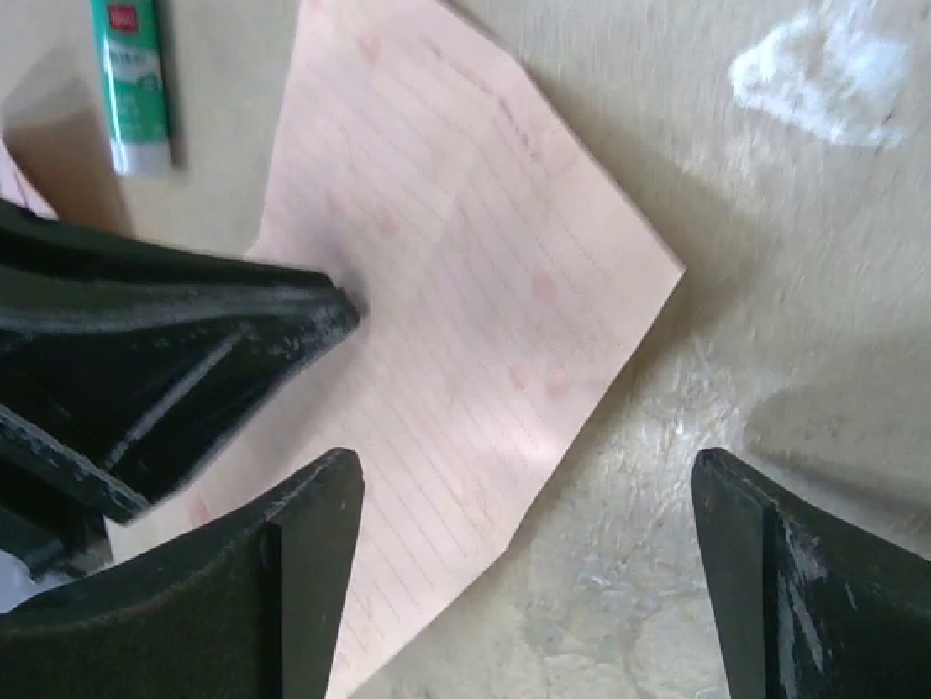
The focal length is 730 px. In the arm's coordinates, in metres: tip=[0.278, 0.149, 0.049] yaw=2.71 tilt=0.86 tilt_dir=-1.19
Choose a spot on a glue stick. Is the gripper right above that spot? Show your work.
Glue stick: at (128, 64)
Where the gripper would land: (634, 459)
Gap right in the picture ≈ -0.187 m
Gap up in the picture ≈ 0.105 m
Picture right, in the arm's axes = (cos(yaw), sin(yaw)) = (cos(2.71), sin(2.71)) = (-0.908, 0.418)
Picture up, in the arm's axes = (-sin(yaw), cos(yaw)) = (-0.418, -0.908)
Move = gap right × picture right + gap up × picture up = -0.187 × (-0.908, 0.418) + 0.105 × (-0.418, -0.908) = (0.126, -0.174) m
Target = tip + move = (0.278, 0.149) + (0.126, -0.174) = (0.404, -0.025) m
Distance to move = √(0.126² + (-0.174)²) = 0.215 m
Lined up (within 0.02 m)? 0.215 ≥ 0.02, so no
